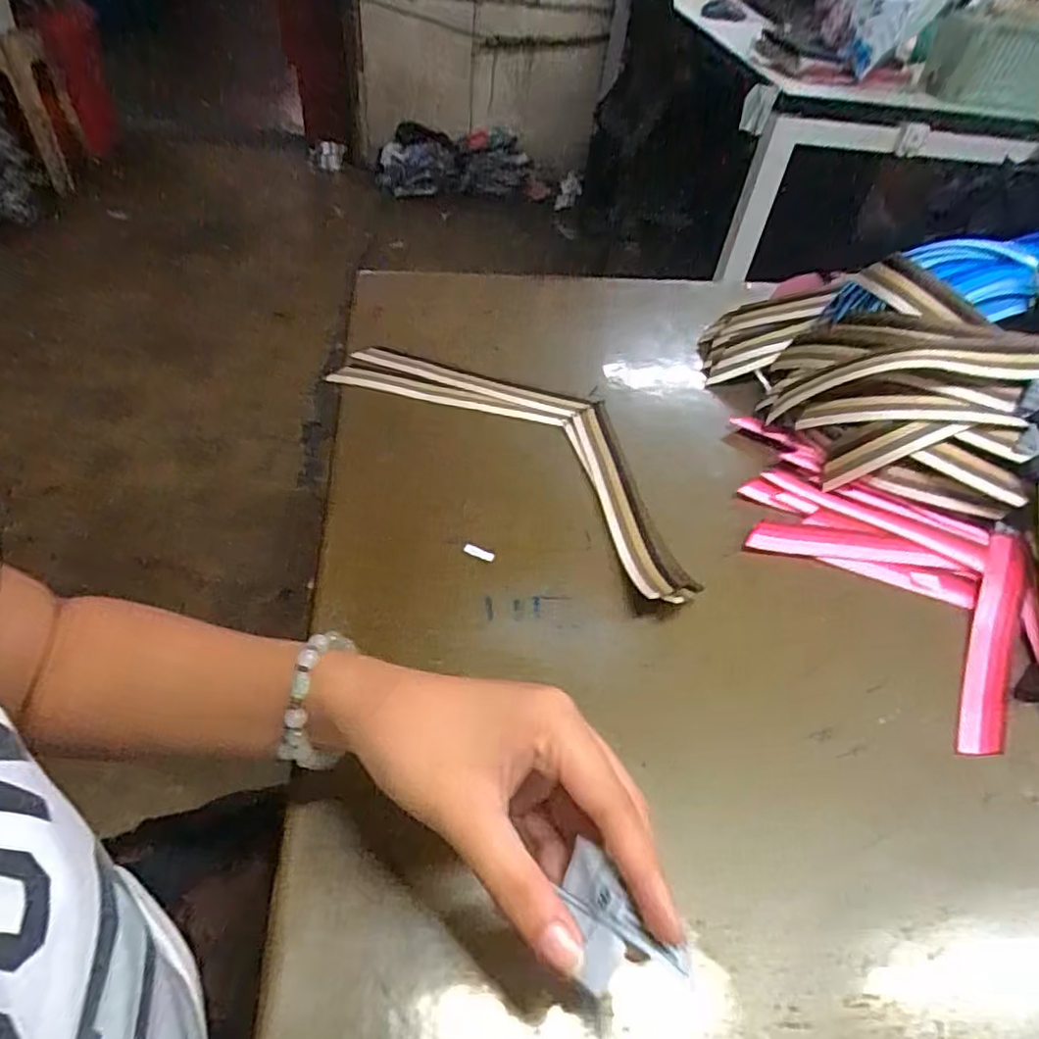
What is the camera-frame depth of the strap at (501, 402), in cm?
49.9
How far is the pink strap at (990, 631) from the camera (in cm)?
39.9
